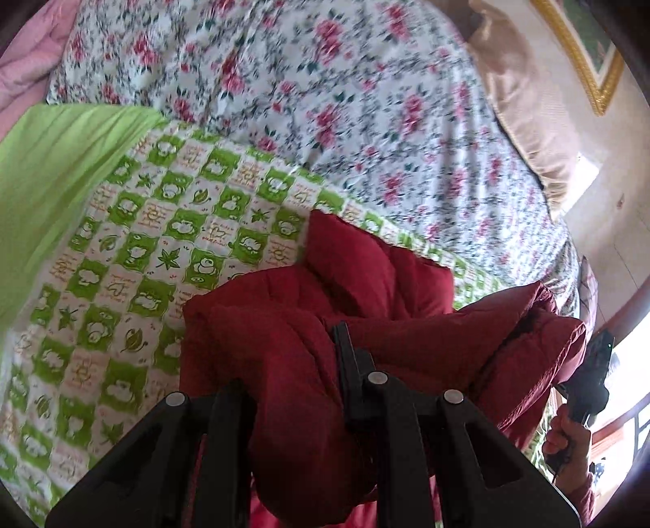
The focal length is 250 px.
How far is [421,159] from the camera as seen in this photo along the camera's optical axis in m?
0.324

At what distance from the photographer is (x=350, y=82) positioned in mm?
244

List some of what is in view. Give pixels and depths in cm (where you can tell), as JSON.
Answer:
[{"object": "dark red padded jacket", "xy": [366, 284], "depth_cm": 28.5}, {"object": "beige pillow", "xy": [524, 105]}, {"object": "floral duvet", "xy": [325, 101], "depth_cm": 26.6}, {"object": "green checked quilt", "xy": [133, 260], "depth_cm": 21.1}]

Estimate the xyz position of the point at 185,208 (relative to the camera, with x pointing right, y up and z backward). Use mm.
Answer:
(-151, 68, -264)

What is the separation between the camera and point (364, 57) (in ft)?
0.709

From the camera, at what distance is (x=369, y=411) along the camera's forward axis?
70 millimetres

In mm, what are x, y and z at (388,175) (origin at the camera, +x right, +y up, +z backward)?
(113, 138, -351)

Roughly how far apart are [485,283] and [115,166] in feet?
2.368

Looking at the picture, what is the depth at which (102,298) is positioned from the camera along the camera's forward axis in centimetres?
17.4

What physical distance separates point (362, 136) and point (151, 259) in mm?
302

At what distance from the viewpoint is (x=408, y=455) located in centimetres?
4.4

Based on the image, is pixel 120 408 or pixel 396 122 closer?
pixel 120 408

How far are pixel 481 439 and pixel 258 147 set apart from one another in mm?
369

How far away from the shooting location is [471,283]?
18.16 inches

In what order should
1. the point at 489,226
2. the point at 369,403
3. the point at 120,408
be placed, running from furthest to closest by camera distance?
the point at 489,226 > the point at 120,408 > the point at 369,403

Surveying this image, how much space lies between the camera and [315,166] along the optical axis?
1.129 feet

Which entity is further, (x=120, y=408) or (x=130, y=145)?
(x=130, y=145)
